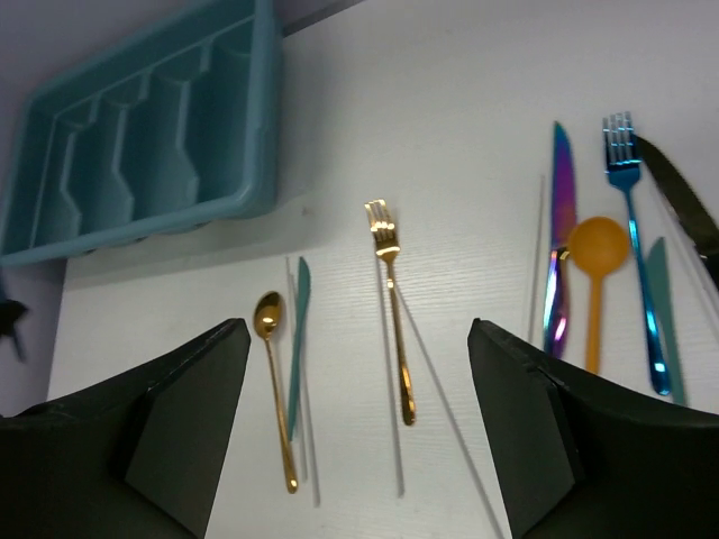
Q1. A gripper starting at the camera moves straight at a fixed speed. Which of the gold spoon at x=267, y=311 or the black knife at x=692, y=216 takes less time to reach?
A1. the black knife

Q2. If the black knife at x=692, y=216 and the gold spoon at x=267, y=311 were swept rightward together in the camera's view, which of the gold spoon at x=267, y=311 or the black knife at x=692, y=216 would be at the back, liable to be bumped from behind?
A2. the gold spoon

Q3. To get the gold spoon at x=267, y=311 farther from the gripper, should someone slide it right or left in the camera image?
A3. left

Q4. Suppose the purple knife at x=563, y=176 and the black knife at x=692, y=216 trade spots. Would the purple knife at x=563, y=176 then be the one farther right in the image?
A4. yes

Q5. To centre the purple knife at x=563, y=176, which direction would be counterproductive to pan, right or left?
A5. left

